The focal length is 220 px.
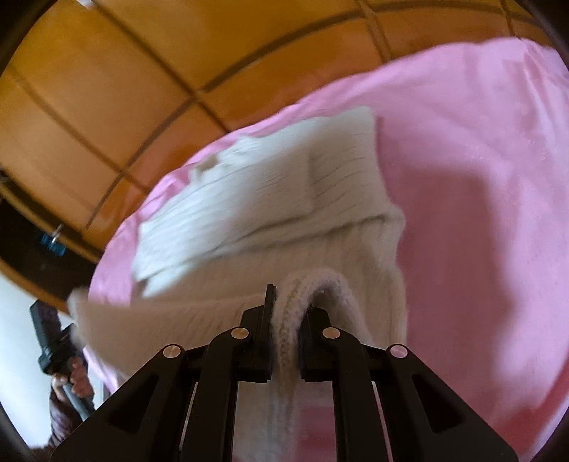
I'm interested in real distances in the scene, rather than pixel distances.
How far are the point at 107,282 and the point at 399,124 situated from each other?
870 mm

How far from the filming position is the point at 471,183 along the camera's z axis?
0.493 ft

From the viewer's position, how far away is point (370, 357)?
0.071m

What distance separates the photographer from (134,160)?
0.503 m

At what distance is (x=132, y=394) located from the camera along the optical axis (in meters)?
0.043

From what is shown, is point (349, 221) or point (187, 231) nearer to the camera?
point (349, 221)

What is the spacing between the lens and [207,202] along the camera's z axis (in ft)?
1.013

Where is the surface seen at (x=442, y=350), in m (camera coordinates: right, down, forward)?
(0.113, 0.081, 0.114)

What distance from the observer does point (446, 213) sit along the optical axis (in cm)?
15.6

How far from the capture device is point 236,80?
35.8 centimetres

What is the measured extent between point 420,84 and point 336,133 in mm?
182

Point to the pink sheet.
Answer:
[480, 178]

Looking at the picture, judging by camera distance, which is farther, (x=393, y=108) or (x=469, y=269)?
(x=393, y=108)

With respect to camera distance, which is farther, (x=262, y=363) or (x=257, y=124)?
(x=257, y=124)

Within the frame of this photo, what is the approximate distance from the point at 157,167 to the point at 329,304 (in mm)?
642

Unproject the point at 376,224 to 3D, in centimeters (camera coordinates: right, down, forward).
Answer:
(7.8, -1.2, 17.9)

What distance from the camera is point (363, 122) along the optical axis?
0.236 m

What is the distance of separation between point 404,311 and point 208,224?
0.257 m
